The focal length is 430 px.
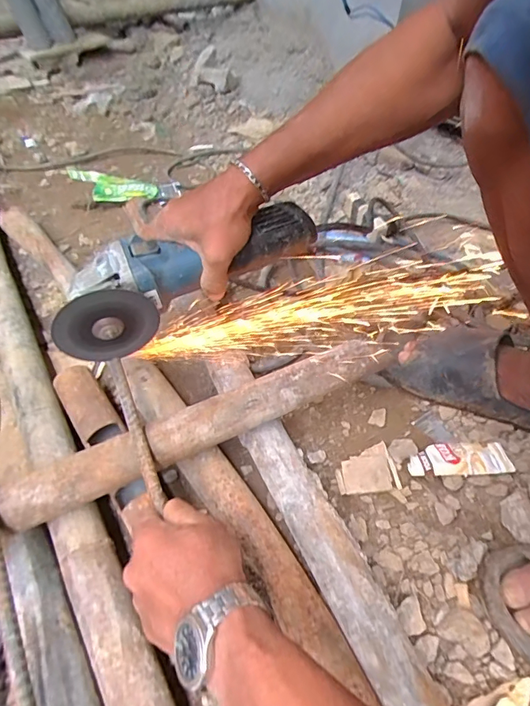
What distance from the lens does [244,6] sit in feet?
4.865

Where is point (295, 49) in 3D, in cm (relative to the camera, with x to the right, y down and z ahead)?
(9.2, -90.8, 129.8)

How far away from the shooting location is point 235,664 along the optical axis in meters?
0.238

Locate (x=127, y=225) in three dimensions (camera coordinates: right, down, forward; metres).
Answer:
(-0.259, -0.241, 0.821)

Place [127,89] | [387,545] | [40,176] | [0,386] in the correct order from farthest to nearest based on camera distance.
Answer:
[127,89] > [40,176] > [0,386] > [387,545]

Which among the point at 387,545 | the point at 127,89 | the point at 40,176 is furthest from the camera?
the point at 127,89

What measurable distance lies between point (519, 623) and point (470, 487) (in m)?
0.144

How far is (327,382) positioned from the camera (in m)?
0.478

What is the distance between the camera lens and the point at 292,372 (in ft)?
1.549

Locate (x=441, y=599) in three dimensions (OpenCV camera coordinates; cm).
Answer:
(17.5, 24.4, 43.0)

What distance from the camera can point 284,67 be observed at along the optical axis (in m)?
1.233

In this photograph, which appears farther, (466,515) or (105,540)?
(466,515)

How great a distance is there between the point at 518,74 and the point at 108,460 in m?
0.420

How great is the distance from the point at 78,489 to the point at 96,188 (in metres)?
0.667

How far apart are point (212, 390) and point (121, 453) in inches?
7.44

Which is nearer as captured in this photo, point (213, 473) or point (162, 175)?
point (213, 473)

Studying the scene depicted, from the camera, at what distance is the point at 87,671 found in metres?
0.363

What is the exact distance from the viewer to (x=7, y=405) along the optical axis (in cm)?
54.9

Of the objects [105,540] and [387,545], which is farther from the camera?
[387,545]

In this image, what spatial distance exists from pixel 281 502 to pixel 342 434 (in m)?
0.136

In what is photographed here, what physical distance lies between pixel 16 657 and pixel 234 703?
0.582ft

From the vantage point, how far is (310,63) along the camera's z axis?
124.5 cm

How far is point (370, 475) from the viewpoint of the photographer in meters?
0.499
